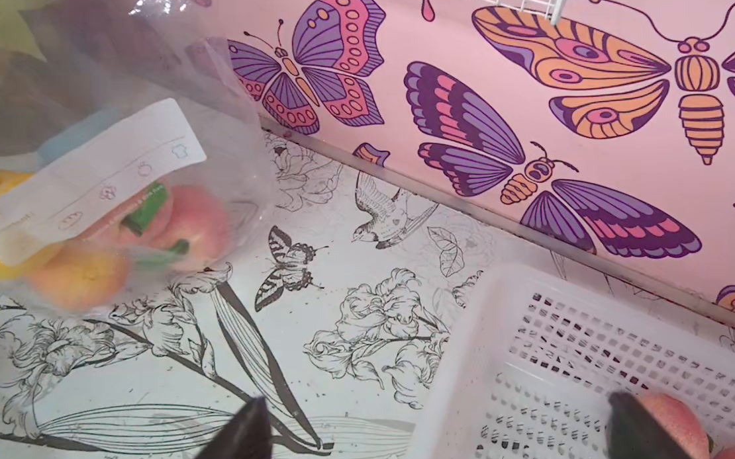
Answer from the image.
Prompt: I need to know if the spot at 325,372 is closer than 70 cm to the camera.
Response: yes

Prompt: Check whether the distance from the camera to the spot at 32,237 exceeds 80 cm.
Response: no

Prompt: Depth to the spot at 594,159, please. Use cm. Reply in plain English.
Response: 44.7 cm, roughly.

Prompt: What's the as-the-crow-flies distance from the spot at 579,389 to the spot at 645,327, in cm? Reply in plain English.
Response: Approximately 9.5 cm.

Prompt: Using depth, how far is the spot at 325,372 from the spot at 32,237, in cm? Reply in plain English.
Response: 24.1 cm

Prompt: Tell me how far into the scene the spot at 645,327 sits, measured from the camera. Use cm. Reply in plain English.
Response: About 35.0 cm from the camera.

